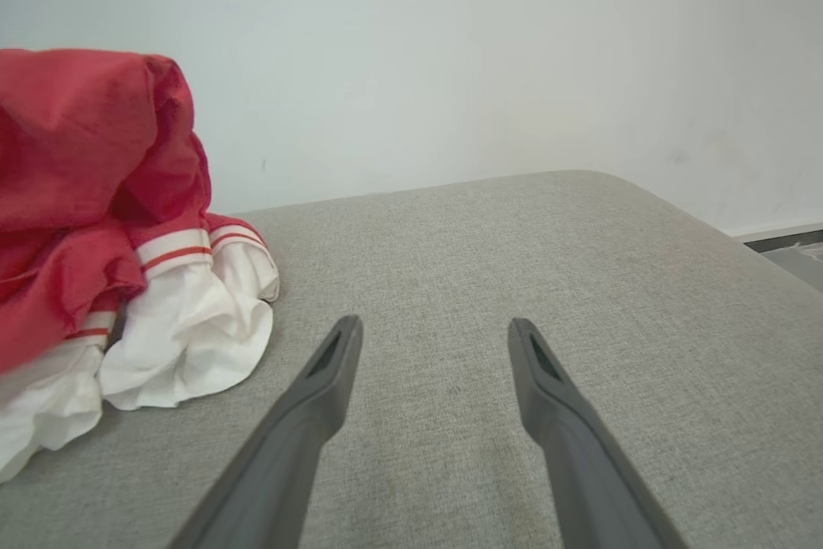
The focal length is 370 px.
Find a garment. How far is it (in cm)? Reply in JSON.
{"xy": [45, 152], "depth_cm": 13.8}
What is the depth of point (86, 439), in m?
0.16
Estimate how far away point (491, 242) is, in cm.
28.9
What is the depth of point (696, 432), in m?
0.16
